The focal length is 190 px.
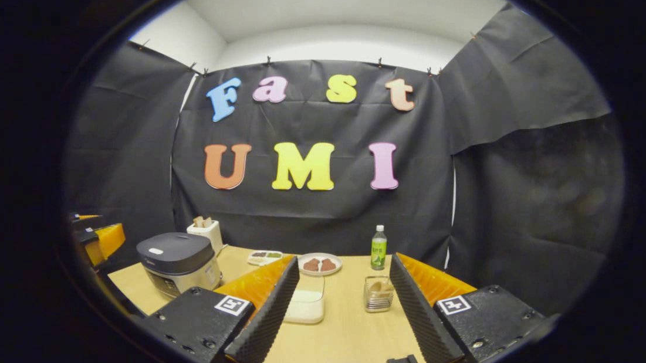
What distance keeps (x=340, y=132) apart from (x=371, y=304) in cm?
99.1

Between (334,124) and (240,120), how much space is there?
59.0cm

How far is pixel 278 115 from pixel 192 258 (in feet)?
3.244

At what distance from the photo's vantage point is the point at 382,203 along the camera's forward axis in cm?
103.4

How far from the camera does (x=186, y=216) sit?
98.9 centimetres

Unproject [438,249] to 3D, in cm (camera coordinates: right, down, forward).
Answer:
(71.0, 48.4, 95.3)

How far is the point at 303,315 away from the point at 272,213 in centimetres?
75.9

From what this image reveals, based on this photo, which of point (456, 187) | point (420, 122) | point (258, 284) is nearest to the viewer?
point (258, 284)

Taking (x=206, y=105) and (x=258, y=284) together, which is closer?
(x=258, y=284)

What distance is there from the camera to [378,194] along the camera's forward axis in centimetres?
103.5

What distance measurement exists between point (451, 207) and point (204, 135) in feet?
5.362

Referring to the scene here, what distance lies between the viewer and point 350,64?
1073mm

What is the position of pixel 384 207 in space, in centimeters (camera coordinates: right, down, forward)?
(34.6, 16.7, 103.3)

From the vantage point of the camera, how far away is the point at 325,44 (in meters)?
1.098

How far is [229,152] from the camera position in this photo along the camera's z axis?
1.046 m

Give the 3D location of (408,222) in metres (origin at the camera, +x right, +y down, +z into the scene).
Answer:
(0.494, 0.272, 1.001)

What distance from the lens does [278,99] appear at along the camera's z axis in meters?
1.072

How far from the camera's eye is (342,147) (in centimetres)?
108.7

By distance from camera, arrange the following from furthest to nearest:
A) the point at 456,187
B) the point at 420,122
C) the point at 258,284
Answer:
the point at 420,122 → the point at 456,187 → the point at 258,284

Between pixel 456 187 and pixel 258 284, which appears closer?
pixel 258 284

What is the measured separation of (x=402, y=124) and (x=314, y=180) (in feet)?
2.159

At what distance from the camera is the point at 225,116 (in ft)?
3.448
